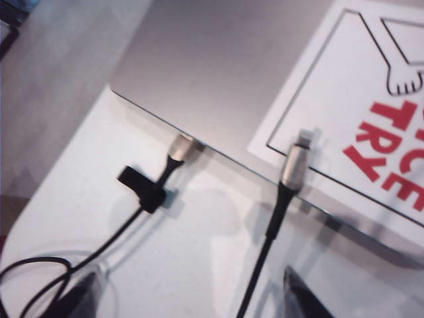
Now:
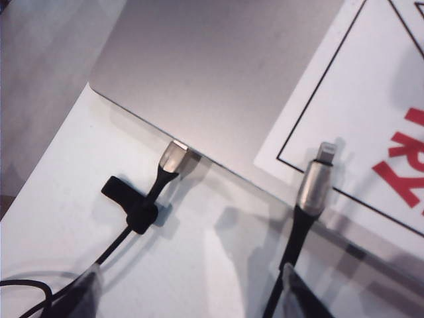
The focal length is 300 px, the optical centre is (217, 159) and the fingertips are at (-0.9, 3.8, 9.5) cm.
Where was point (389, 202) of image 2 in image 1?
[355, 178]
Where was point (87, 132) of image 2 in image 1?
[106, 129]
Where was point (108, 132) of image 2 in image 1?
[124, 128]
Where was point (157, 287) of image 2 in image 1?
[164, 261]
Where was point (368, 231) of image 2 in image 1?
[338, 202]
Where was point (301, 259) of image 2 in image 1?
[285, 231]
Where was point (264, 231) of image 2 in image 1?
[256, 210]
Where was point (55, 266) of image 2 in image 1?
[74, 246]
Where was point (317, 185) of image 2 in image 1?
[297, 165]
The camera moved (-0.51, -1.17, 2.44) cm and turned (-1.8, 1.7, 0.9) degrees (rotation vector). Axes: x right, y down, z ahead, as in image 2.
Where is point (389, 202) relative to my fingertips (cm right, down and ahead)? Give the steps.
Match in image 1: (355, 178)
Lens distortion: small
Corrected for the turn = (355, 178) rotated by (1.8, -1.7, -0.9) degrees = (344, 166)
Disparity in x = 344 - 389 = -45 px
Pixels from centre = 344 - 217 = 127 px
Depth = (focal length * move right - pixels from centre * move ahead) / disparity = (300 * (-0.51) - 127 * 2.44) / (-45) = (-153 - 309.88) / (-45) = -462.88 / (-45) = 10.3 cm
Right of the camera = (x - centre x) * depth / focal length = (389 - 217) * 10.3 / 300 = 5.9 cm
Down from the camera = (y - centre y) * depth / focal length = (202 - 159) * 10.3 / 300 = 1.5 cm
Offset = (right, down, depth) - fingertips = (5.9, 1.5, 10.3) - (-0.9, 3.8, 9.5) = (6.8, -2.3, 0.8) cm
Between the fingers? no
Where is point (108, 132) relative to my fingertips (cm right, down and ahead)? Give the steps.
Match in image 1: (124, 128)
Lens distortion: small
Corrected for the turn = (124, 128) rotated by (1.8, -1.7, -0.9) degrees = (113, 120)
Disparity in y = 120 - 132 = -12 px
Pixels from centre = 120 - 159 = -39 px
Depth = (focal length * move down - pixels from centre * move ahead) / disparity = (300 * (-1.17) - (-39) * 2.44) / (-12) = (-351 - (-95.16)) / (-12) = -255.84 / (-12) = 21.3 cm
Right of the camera = (x - centre x) * depth / focal length = (108 - 217) * 21.3 / 300 = -7.7 cm
Down from the camera = (y - centre y) * depth / focal length = (132 - 159) * 21.3 / 300 = -1.9 cm
Offset = (right, down, depth) - fingertips = (-7.7, -1.9, 21.3) - (-0.9, 3.8, 9.5) = (-6.8, -5.7, 11.8) cm
Between the fingers? no
